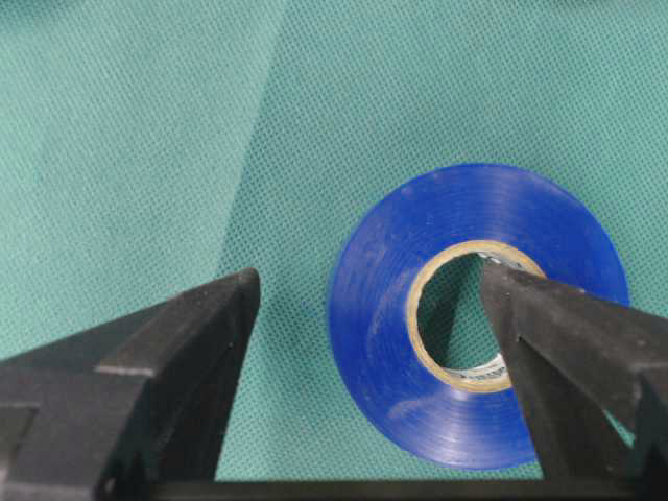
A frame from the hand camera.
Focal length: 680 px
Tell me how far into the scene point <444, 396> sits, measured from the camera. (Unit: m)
Approximately 0.165m
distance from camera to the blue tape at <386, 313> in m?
Approximately 0.164m
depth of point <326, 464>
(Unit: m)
Approximately 0.180m
